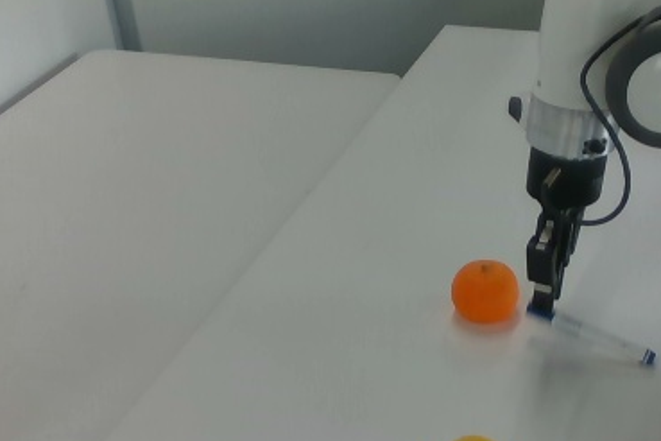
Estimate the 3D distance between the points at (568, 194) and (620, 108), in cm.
15.1
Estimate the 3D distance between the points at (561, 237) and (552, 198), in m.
0.048
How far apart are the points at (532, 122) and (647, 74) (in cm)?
17.2
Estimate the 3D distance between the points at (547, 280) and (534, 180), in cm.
10.1
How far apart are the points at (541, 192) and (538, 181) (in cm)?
1.1
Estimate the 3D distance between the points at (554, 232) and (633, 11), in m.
0.218
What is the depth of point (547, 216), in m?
1.059
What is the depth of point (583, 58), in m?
0.967
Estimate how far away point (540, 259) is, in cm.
105.7
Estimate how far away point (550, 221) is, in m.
1.062
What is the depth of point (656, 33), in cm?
87.4
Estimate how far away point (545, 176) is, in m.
1.042
